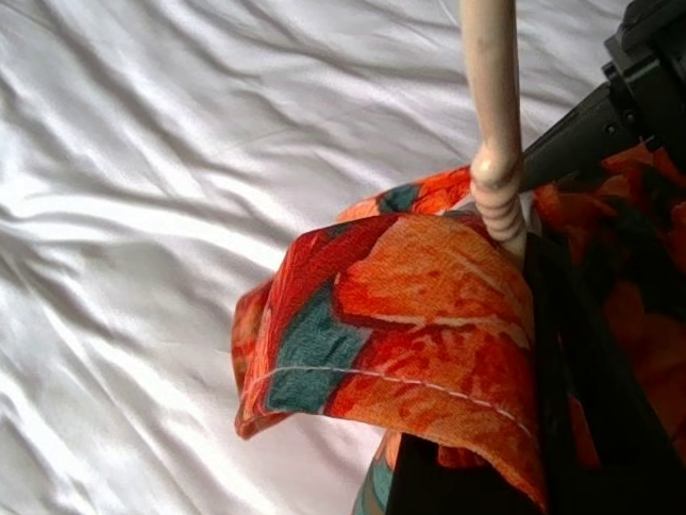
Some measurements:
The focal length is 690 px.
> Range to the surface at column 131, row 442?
39.9cm
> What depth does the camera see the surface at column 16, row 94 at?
53.0cm
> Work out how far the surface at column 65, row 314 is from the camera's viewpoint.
43.9cm
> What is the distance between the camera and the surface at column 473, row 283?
8.2cm
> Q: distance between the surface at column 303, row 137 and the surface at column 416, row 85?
9.4cm
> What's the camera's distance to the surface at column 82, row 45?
55.3cm
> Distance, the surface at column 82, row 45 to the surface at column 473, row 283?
53.8cm
